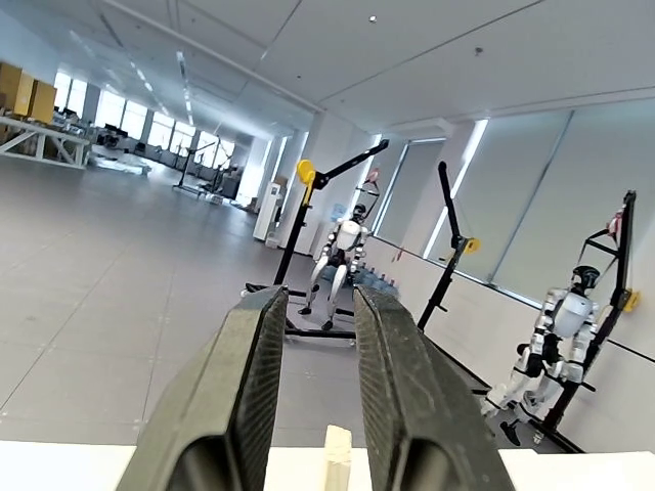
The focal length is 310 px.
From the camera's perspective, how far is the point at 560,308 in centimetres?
176.0

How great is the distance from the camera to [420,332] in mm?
69

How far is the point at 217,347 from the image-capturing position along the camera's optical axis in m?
0.066

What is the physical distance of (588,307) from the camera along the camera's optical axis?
5.723ft

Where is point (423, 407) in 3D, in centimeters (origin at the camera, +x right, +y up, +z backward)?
(1.7, -2.4, -5.4)

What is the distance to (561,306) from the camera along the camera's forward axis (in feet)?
5.766

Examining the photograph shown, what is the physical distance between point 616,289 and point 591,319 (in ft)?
1.101

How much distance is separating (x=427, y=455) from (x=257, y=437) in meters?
0.033

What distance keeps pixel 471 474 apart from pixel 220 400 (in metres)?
0.042

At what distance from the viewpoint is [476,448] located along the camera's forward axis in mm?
48

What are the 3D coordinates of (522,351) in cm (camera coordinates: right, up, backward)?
(118.8, -50.8, -189.7)

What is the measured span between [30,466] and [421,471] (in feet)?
1.664

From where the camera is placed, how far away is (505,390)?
199.5cm

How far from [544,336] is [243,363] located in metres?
2.181

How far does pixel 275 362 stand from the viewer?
3.09 inches

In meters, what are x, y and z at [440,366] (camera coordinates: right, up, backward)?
(0.022, -0.019, -0.061)

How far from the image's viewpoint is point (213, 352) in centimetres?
6.5

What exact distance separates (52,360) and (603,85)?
12.500 feet
